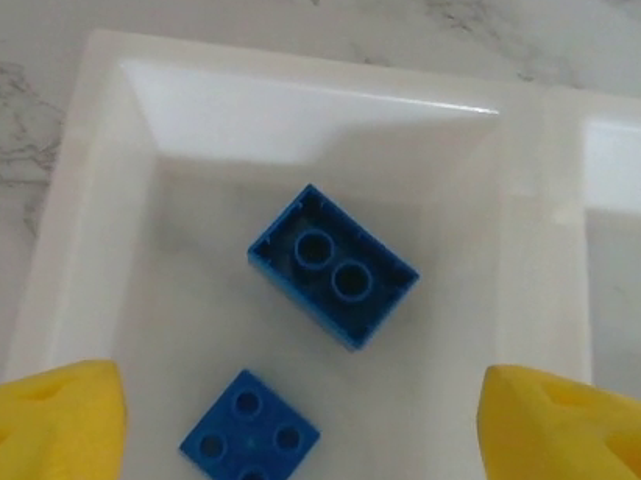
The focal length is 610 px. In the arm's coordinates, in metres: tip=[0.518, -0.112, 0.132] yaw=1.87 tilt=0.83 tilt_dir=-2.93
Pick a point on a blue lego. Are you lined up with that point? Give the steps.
Blue lego: at (317, 254)
Going straight down, the gripper lands at: (273, 398)
Offset right in the picture: about 0.013 m
Offset up in the picture: about 0.045 m
Picture right, in the arm's axes = (cos(yaw), sin(yaw)) = (cos(1.87), sin(1.87)) = (-0.295, 0.956)
Picture up, in the arm's axes = (-sin(yaw), cos(yaw)) = (-0.956, -0.295)
Move = offset right * picture right + offset up * picture up = 0.013 * (-0.295, 0.956) + 0.045 * (-0.956, -0.295) = (-0.047, -0.001) m
Goal = tip + move = (0.518, -0.112) + (-0.047, -0.001) = (0.471, -0.113) m
Distance to move = sqrt((-0.047)^2 + (-0.001)^2) = 0.047 m
Lined up (within 0.02 m)? 0.047 >= 0.02, so no
